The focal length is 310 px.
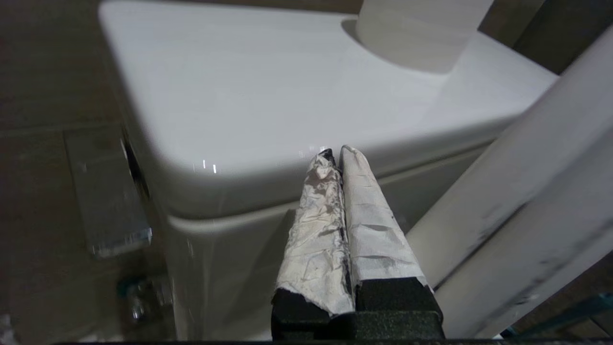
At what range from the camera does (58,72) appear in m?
0.280

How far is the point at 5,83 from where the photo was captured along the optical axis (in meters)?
0.266

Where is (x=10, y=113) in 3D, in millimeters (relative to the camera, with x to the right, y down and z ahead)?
(-274, -56, 284)

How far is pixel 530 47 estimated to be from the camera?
599 millimetres

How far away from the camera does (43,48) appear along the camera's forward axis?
262mm

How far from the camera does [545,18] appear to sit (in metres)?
0.570

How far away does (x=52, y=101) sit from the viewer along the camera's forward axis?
29.6 centimetres

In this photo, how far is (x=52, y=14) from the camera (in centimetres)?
25.0

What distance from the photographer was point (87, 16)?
0.261m

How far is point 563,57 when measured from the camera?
0.572 m
